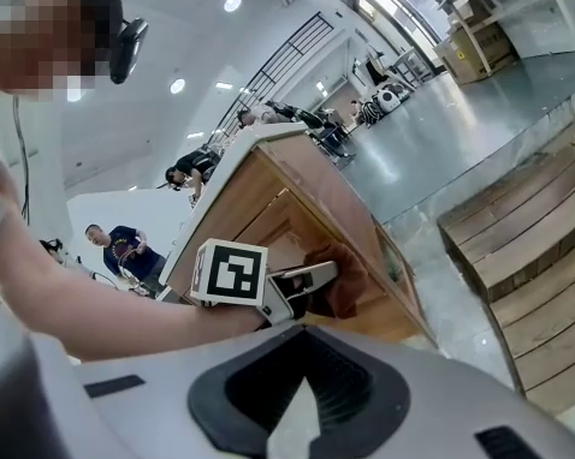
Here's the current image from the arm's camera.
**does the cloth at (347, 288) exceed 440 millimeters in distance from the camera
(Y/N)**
N

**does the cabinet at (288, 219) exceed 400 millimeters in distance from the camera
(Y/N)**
N

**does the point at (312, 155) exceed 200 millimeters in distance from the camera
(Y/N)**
Y

